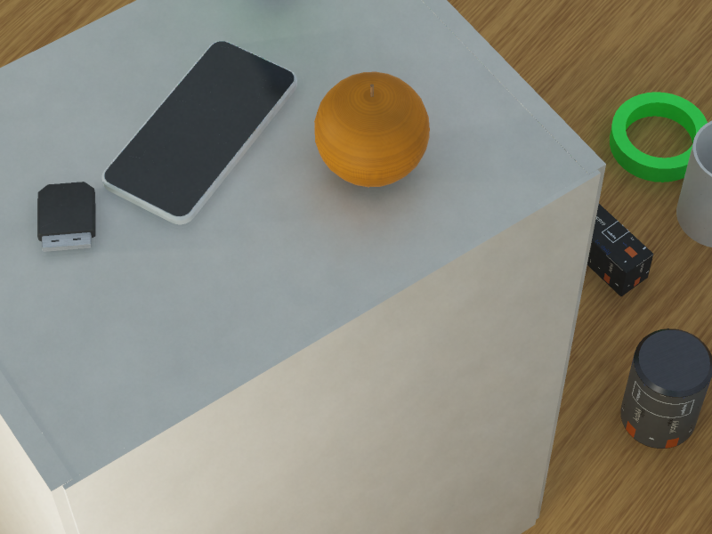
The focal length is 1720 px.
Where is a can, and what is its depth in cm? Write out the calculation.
Location: (666, 388)
Opposite edges: (628, 376), (703, 400)
Apparent size = √((703 − 628)² + (400 − 376)²) = 79 px
Physical size ≈ 7.2 cm
Distance = focal length × physical size / apparent size = 1720 × 7.2 / 79 = 156.8 cm
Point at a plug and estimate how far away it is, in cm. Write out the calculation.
Location: (66, 216)
Opposite edges: (38, 217), (95, 215)
Apparent size = √((95 − 38)² + (217 − 215)²) = 57 px
Physical size ≈ 3.8 cm
Distance = focal length × physical size / apparent size = 1720 × 3.8 / 57 = 114.7 cm
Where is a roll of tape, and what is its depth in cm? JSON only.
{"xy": [653, 108], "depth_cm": 188.9}
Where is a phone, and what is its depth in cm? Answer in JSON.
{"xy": [199, 132], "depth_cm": 117.9}
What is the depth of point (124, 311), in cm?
110.9
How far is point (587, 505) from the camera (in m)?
1.640
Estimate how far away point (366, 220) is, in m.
1.147
